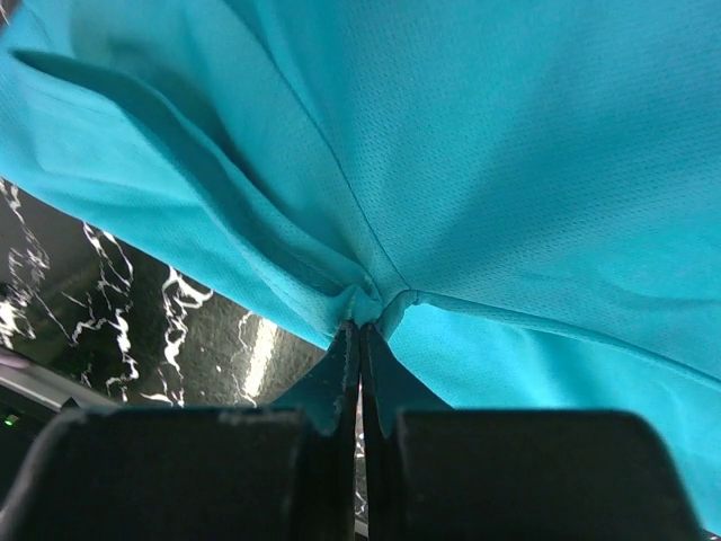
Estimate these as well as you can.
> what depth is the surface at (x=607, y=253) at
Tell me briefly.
It's about 14.4cm away.
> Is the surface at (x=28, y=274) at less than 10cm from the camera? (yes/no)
No
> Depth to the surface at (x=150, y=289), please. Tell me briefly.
It's 23.6cm away.
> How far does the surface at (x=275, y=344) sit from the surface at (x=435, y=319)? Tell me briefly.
Roughly 9.5cm.
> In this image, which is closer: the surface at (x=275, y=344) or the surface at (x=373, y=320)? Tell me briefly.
The surface at (x=373, y=320) is nearer the lens.
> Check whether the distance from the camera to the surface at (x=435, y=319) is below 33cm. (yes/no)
Yes
